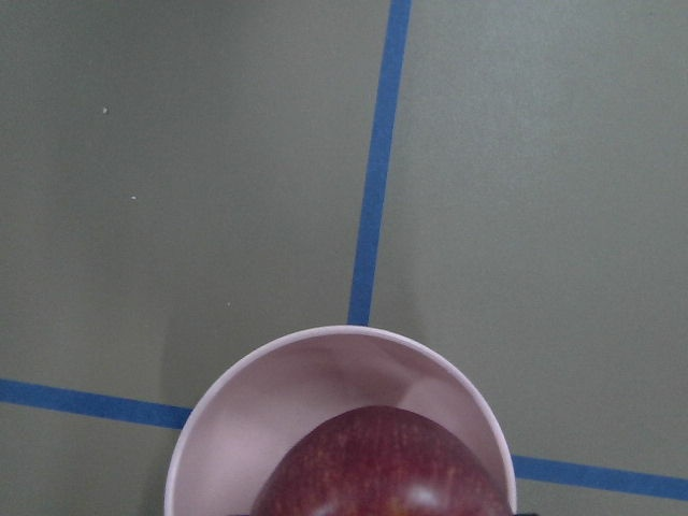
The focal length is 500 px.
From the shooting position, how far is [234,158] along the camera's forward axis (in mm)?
234

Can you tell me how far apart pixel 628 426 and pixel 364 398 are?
126 mm

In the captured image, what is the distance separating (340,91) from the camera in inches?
9.36

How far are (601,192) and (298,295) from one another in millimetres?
152

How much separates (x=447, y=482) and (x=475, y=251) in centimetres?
11.4

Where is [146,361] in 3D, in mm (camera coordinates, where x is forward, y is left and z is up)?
(225, 89, -46)

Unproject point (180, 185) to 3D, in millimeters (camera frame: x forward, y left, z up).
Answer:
(232, 76, 35)

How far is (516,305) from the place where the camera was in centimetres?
23.3

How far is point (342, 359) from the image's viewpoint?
0.671 ft

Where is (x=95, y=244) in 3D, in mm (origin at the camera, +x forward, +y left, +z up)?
(229, 114, 7)

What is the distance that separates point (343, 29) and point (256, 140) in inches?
2.70

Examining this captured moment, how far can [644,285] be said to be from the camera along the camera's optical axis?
23.6cm

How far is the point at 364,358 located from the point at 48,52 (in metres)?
0.205

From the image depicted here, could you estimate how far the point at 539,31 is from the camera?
0.797 feet

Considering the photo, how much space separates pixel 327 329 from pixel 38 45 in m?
0.193

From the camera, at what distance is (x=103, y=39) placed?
0.236m

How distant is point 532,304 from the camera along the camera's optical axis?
0.765ft

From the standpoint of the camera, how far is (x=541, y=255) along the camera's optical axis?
23.5cm
